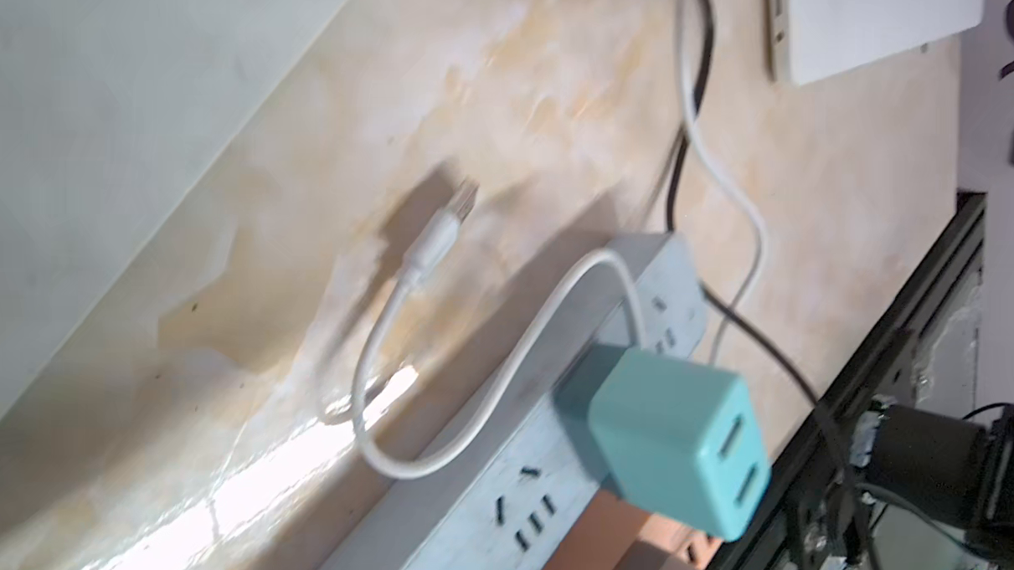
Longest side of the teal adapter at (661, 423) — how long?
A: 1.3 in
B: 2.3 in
B
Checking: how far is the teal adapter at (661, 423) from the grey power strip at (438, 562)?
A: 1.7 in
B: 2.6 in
B
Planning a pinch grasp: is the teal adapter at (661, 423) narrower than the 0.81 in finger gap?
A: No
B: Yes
A
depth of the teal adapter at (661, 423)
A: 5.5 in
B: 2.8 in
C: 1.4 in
A
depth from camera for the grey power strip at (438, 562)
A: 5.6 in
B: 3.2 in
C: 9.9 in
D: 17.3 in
A
